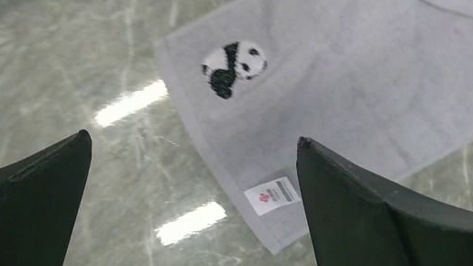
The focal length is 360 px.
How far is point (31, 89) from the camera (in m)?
0.373
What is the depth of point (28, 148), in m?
0.374
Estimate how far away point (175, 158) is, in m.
0.370
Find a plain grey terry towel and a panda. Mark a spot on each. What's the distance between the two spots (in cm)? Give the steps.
Plain grey terry towel: pixel (366, 52), depth ~ 36.5 cm
Panda: pixel (239, 60), depth ~ 36.8 cm
Difference in the image plane ~ 13.0 cm
Depth difference = 36.8 - 36.5 = 0.3 cm
Total distance = sqrt(difference in the image plane**2 + depth difference**2) = sqrt(13.0**2 + 0.3**2) = 13.0 cm
